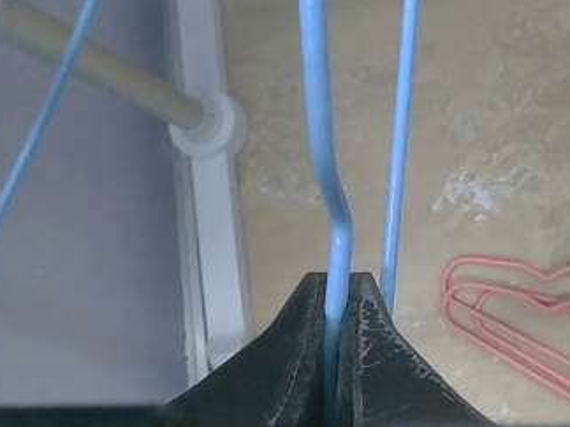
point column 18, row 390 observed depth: 41.8 cm
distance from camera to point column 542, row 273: 47.6 cm
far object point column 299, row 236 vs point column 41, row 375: Point column 299, row 236
